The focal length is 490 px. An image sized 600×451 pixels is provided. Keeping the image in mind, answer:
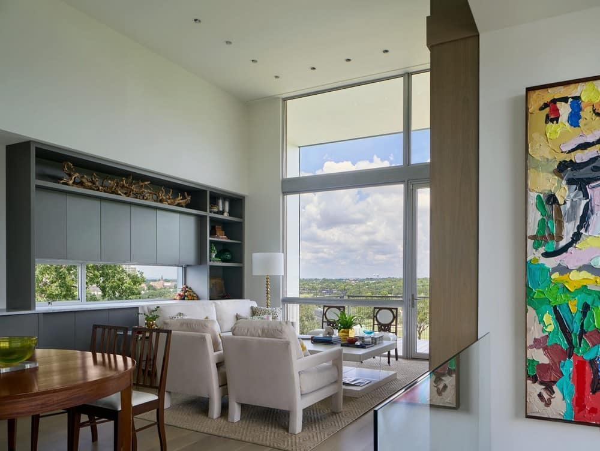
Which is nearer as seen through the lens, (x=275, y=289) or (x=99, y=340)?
(x=99, y=340)

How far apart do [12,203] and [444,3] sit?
4.44 metres

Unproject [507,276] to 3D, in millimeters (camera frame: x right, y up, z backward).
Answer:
(1193, -295, -2820)

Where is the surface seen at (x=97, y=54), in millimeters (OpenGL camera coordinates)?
(-2271, 1921, -5496)

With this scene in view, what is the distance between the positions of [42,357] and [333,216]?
5.30 m

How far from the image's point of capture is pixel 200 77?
23.4 feet

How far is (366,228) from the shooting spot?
24.1 feet

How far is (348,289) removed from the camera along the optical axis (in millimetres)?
7371

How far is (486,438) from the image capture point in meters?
2.67

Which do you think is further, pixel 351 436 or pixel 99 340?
pixel 99 340

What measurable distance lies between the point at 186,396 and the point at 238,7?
4031 mm

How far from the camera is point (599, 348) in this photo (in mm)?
2529

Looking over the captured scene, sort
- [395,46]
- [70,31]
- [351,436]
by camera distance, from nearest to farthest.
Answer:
[351,436] < [70,31] < [395,46]

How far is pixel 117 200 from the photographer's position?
5.86m

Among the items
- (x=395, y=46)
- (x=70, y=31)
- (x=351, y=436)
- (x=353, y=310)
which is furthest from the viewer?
(x=353, y=310)

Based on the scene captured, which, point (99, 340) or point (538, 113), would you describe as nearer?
point (538, 113)

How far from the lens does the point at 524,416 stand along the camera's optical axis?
2713 millimetres

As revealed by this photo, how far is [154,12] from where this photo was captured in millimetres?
5316

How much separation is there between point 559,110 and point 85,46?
481 cm

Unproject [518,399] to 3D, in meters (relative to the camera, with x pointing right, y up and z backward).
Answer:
(1.22, -0.97, -2.74)

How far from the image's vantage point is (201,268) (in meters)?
7.25

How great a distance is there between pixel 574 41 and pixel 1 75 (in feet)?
15.2

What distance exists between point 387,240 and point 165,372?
4.72 m
